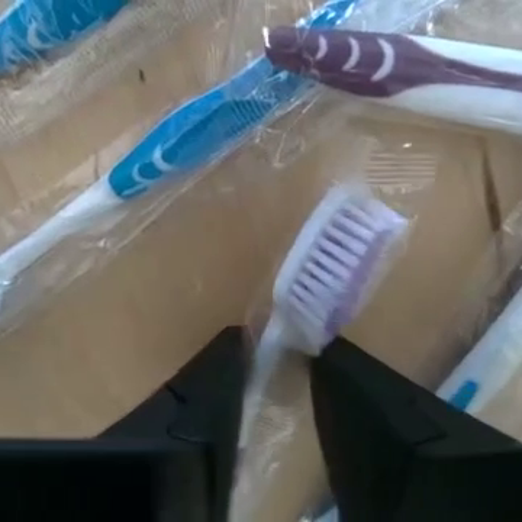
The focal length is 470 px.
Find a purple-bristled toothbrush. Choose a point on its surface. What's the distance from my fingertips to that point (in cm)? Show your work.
Where the fingertips would meet: pixel (273, 347), depth ≈ 11.0 cm
Purple-bristled toothbrush: pixel (518, 92), depth ≈ 7.8 cm
Ahead = object depth - fingertip depth = 7.8 - 11.0 = -3.2 cm
Right of the fingertips ≈ 3.8 cm
Down from the fingertips ≈ -4.8 cm
Distance = sqrt(ahead^2 + right^2 + down^2) = sqrt((-3.2)^2 + 3.8^2 + (-4.8)^2) = 6.9 cm
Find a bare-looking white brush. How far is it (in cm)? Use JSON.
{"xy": [337, 261], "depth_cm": 8.9}
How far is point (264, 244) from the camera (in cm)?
9.8
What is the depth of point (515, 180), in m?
0.093
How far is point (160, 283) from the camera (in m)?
0.101
